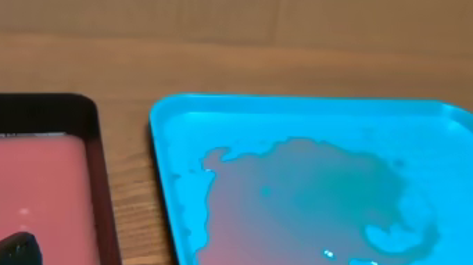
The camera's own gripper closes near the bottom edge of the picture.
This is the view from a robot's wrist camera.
Q: Compared with the jaws, is the teal tray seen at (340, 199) on the left or the right?
A) right B) left
A: A
Q: How far in the gripper's pointing direction does the teal tray lie beyond the fingertips?
A) 9.7 inches B) 6.4 inches
A: A
